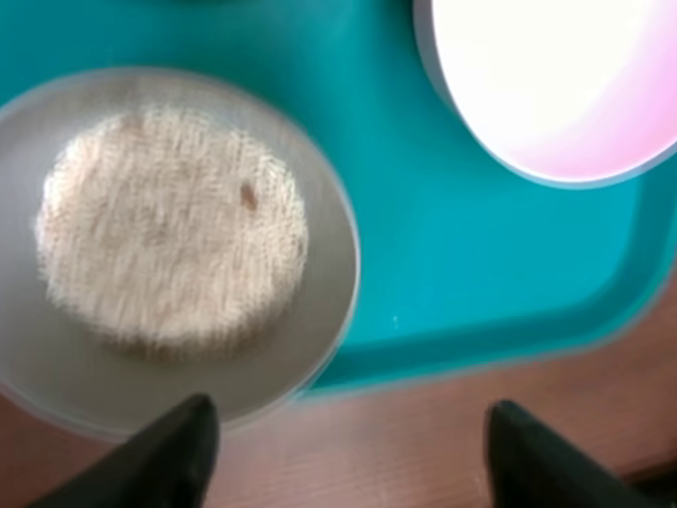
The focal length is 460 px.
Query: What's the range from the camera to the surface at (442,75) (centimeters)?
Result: Somewhere near 13.5 cm.
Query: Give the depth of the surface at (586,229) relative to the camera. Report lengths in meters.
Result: 0.220 m or so.
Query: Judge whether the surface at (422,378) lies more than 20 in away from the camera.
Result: No.
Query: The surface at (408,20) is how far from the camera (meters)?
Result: 0.170 m or so.
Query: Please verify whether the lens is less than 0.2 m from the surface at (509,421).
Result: Yes.
